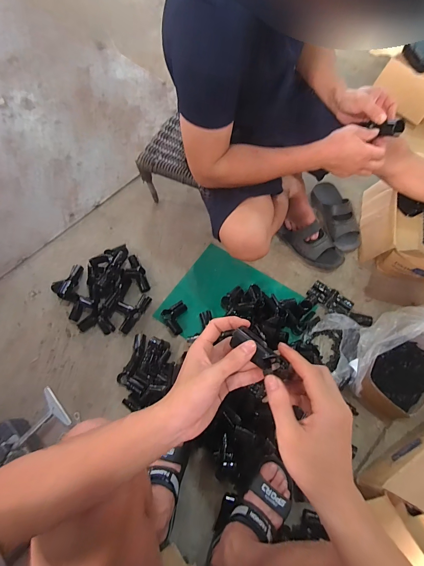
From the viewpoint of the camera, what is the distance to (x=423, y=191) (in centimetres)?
86.2

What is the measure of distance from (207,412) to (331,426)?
0.455ft

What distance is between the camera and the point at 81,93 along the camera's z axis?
1342 millimetres

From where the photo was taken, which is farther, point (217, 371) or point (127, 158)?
point (127, 158)

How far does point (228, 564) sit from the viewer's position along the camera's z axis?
22.34 inches

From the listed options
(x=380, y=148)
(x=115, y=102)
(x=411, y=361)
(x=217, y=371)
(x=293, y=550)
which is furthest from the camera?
(x=115, y=102)

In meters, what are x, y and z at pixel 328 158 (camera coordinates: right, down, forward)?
(0.241, -0.257, 0.618)

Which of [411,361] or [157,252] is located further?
[157,252]

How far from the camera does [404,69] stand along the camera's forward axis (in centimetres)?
110.7

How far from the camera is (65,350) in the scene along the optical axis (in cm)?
87.4

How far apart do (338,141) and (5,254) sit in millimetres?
1055

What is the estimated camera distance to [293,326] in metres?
0.866

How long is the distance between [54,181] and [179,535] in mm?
1191

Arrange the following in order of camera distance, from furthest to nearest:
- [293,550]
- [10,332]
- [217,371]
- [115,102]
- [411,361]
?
[115,102]
[10,332]
[411,361]
[293,550]
[217,371]

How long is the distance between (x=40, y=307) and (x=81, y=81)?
1101 millimetres

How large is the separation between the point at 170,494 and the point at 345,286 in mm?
738

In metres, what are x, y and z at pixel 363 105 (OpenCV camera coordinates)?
(0.330, -0.385, 0.648)

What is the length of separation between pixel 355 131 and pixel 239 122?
0.257 meters

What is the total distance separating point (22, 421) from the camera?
77.3cm

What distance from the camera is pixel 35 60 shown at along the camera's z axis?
1.470 m

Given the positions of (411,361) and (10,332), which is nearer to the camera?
(411,361)

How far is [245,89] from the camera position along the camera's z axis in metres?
0.652

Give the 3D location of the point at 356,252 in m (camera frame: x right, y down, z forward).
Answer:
(0.474, -0.100, 0.981)
